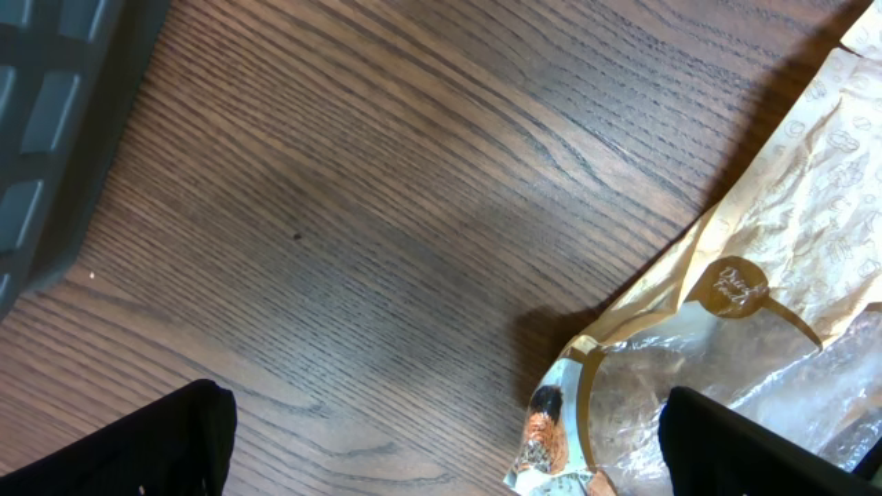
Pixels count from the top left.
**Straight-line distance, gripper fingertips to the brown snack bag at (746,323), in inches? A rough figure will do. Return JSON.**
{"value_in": 5}

